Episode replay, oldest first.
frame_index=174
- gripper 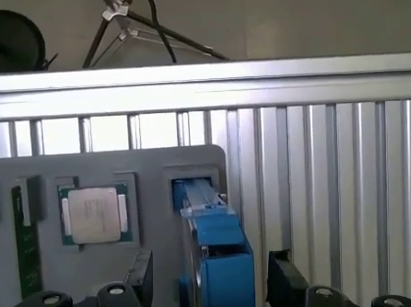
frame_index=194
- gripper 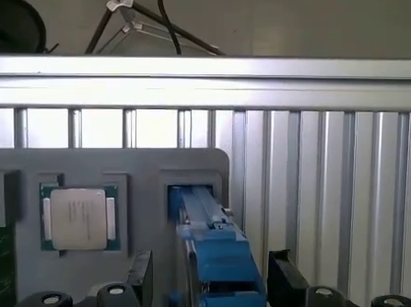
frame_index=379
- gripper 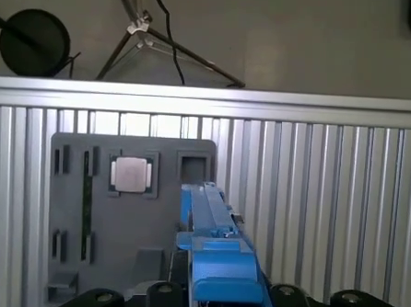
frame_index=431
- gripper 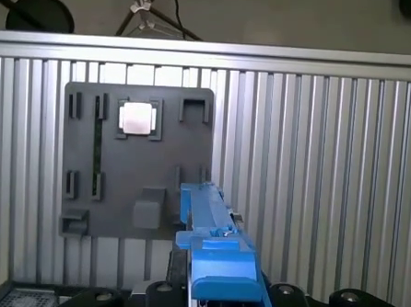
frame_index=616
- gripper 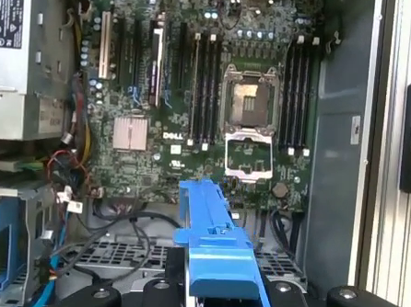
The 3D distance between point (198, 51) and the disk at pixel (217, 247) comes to 40.5 centimeters.
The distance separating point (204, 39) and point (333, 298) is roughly 42.5 centimeters.
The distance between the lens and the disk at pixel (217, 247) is 12.1 centimeters.
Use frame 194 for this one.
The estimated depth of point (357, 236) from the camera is 27.8 centimeters.
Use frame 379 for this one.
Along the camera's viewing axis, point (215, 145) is 46.6 centimeters out.
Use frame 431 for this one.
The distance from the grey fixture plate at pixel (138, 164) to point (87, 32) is 95.0 centimeters.
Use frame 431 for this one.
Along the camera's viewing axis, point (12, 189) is 49.3 centimeters out.
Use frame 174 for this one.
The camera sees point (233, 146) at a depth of 29.7 centimeters.
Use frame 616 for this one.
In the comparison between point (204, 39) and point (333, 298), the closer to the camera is point (333, 298).
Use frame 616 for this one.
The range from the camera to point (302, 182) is 52.3 centimeters.
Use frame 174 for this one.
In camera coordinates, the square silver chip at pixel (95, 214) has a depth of 26.9 centimeters.
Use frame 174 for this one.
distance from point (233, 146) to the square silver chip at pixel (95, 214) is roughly 12.0 centimeters
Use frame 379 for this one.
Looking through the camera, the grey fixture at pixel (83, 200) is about 43.9 centimeters away.
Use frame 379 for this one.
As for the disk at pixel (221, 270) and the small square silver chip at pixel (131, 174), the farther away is the small square silver chip.
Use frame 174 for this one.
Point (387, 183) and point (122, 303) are 27.1 centimeters apart.
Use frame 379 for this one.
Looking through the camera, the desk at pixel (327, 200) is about 48.2 centimeters away.
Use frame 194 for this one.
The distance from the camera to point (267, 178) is 27.0 centimeters.
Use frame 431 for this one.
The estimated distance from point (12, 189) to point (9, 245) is 8.2 centimeters.
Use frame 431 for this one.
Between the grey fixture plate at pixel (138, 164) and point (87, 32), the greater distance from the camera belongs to point (87, 32).
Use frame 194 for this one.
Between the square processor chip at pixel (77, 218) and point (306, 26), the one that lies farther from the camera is point (306, 26).
